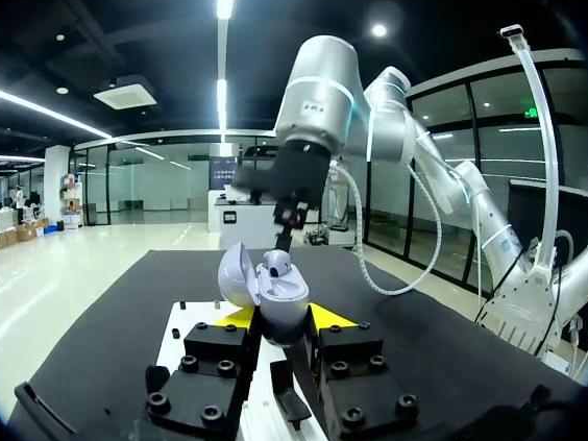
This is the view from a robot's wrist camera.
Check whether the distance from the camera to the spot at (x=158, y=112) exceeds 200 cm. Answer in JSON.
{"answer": true}

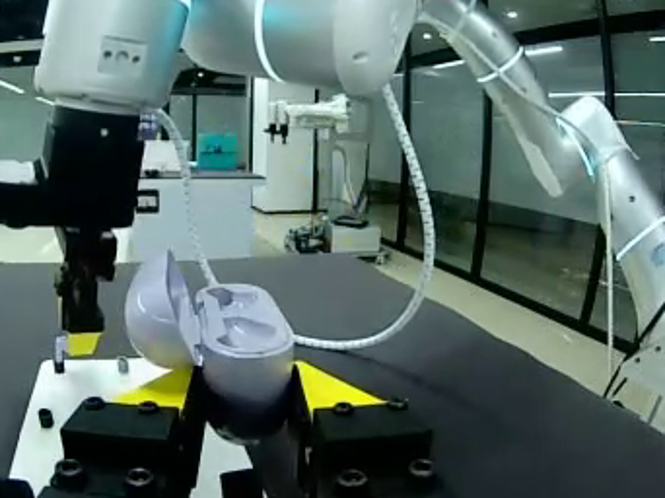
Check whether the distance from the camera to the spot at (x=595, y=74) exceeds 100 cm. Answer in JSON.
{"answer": true}

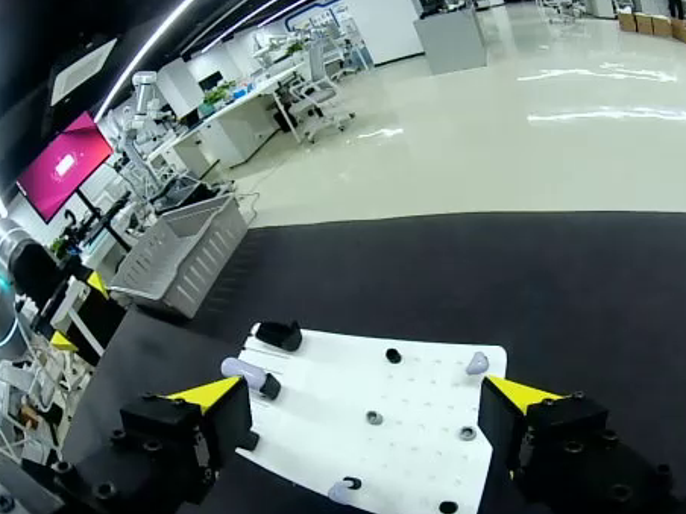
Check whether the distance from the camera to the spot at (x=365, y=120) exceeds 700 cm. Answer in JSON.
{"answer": false}

